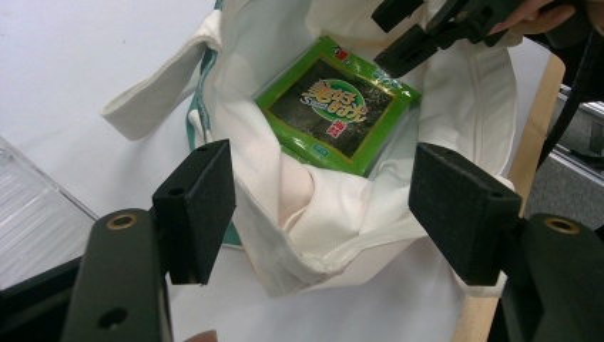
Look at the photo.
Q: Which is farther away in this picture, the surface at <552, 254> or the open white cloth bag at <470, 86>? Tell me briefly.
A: The open white cloth bag at <470, 86> is more distant.
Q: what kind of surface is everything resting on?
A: it's resting on a smooth, pale tabletop.
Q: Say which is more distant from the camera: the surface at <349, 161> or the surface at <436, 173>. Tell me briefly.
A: Probably the surface at <349, 161>.
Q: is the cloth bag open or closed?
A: the bag is open, so you can see what's inside.
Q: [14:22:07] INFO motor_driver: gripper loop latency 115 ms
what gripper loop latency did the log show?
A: the log showed a gripper loop latency of 115 ms.
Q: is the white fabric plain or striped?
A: plain
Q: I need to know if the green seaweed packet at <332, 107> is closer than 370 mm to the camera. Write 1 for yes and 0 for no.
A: 1
